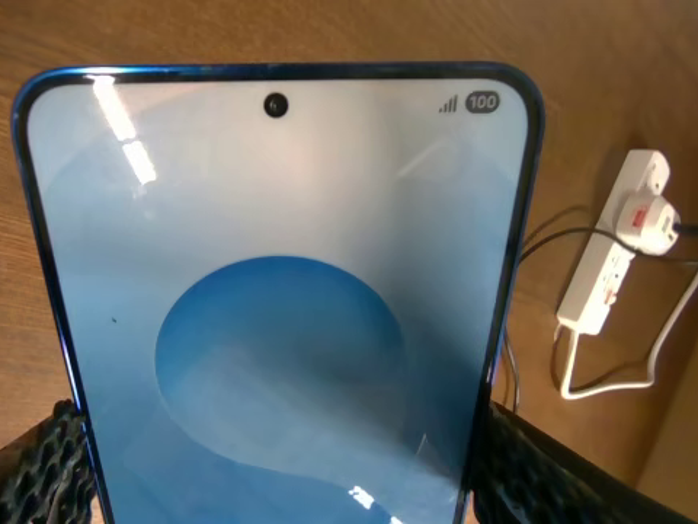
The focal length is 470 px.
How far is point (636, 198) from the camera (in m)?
0.48
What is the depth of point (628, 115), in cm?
49.6
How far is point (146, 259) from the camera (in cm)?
7.8
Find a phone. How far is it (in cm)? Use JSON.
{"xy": [278, 204], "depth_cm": 7.5}
